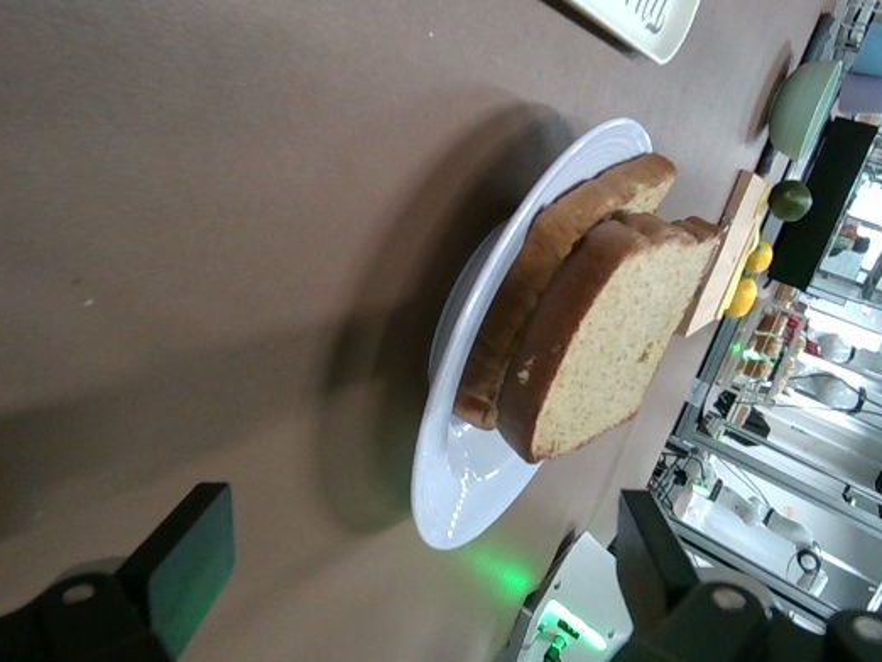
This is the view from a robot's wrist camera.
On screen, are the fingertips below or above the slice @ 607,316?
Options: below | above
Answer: below
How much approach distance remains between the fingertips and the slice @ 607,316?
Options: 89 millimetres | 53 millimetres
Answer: 89 millimetres
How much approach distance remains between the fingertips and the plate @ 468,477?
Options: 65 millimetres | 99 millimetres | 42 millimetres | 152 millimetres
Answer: 152 millimetres
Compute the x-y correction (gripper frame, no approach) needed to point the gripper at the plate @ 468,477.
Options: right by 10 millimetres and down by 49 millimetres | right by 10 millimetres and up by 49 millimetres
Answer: right by 10 millimetres and down by 49 millimetres
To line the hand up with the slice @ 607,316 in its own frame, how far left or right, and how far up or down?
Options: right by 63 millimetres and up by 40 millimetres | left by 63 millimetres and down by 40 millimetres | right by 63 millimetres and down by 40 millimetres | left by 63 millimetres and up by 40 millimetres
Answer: right by 63 millimetres and up by 40 millimetres
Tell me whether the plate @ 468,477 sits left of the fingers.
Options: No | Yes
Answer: No
